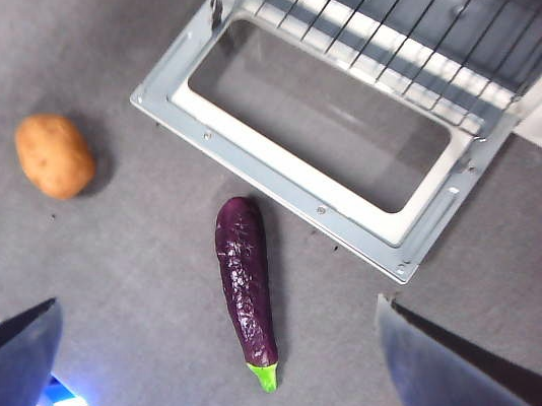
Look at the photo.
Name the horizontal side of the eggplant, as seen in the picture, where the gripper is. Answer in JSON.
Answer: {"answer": "left"}
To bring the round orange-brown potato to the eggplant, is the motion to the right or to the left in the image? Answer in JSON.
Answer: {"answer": "right"}
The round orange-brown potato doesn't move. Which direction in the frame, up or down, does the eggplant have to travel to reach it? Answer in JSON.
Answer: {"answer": "up"}
